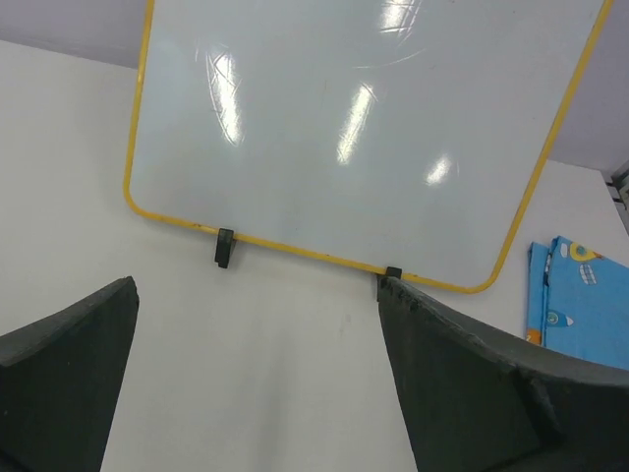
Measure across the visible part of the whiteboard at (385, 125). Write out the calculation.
Real size ≈ 34.5 cm
Edge pixels: (137, 92), (549, 148)
Size in the image = √((549 − 137)² + (148 − 92)²) = 416 px
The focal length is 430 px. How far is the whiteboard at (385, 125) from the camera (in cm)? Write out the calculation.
Depth = focal length × real size / size in the image = 430 × 34.5 / 416 = 35.7 cm
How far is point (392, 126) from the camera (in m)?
0.351
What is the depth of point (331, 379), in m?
0.350
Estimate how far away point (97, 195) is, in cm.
43.4
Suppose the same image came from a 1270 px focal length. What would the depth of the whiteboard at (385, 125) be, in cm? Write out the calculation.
Depth = focal length × real size / size in the image = 1270 × 34.5 / 416 = 105.3 cm
